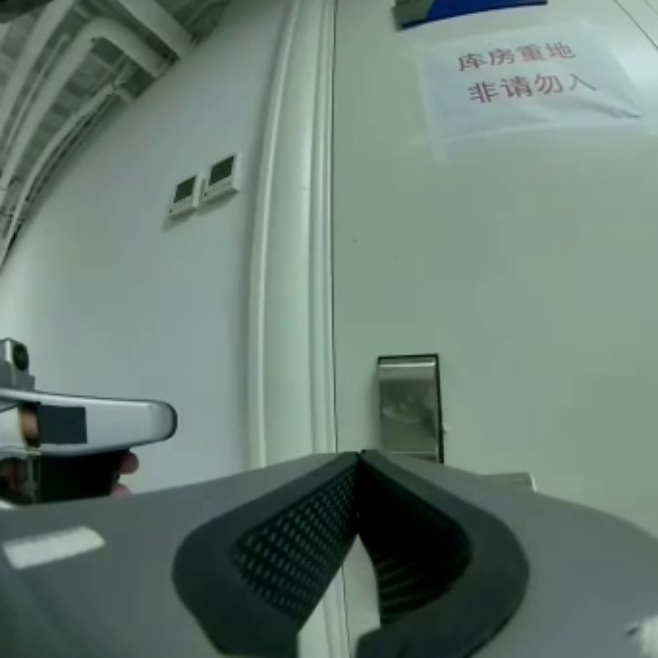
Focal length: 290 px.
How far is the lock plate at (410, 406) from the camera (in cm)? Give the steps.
True span ≈ 7.0 cm
Opposite edges: (377, 408), (440, 408)
Span in the image = 440 - 377 = 63 px
Distance from the camera = focal length · true span / span in the image = 290 · 7.0 / 63 = 32.2 cm
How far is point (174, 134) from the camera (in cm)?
61.6
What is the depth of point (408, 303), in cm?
33.1
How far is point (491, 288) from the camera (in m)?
0.298
